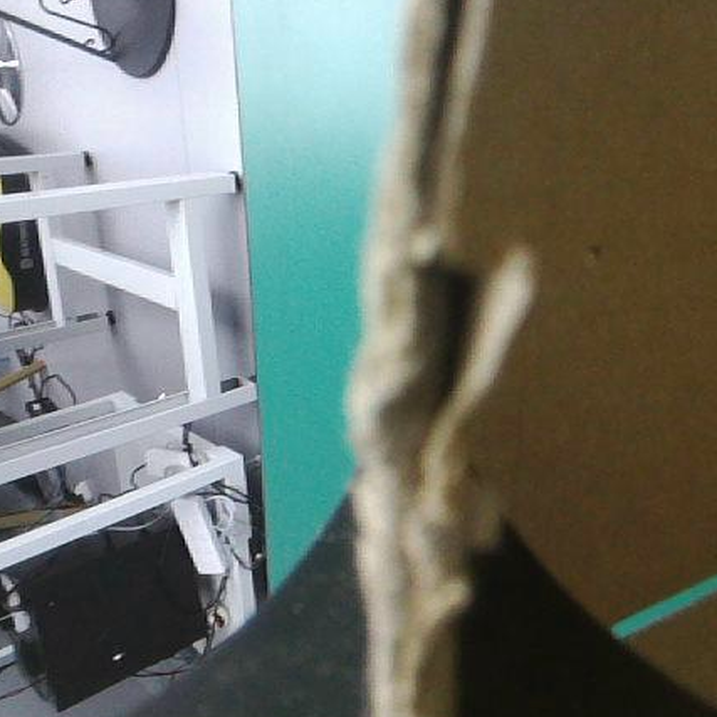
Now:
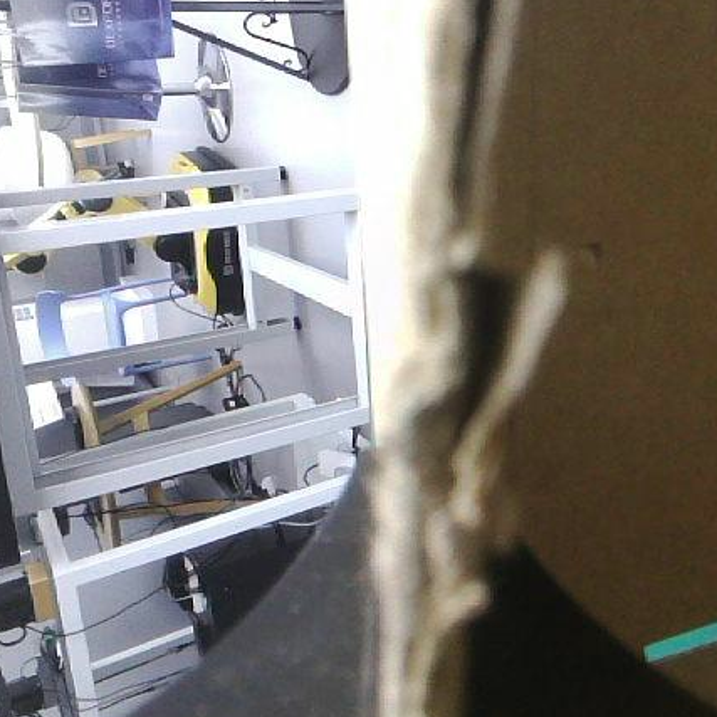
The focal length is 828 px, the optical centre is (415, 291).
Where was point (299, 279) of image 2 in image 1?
[115, 272]
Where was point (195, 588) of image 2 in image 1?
[16, 606]
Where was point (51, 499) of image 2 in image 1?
out of view
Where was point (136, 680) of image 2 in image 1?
out of view
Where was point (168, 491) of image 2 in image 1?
out of view
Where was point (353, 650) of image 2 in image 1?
on the gripper
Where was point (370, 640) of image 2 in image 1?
on the gripper
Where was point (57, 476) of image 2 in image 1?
out of view
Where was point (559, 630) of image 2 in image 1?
on the gripper
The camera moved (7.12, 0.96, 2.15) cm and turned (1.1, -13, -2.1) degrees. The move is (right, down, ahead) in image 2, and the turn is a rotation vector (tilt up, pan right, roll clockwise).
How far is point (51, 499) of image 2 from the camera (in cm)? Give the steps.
Match in image 1: out of view, so can't triangulate
Depth by eye ≈ 244.3 cm
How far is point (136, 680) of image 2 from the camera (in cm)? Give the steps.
Match in image 1: out of view, so can't triangulate
Depth by eye ≈ 273.0 cm
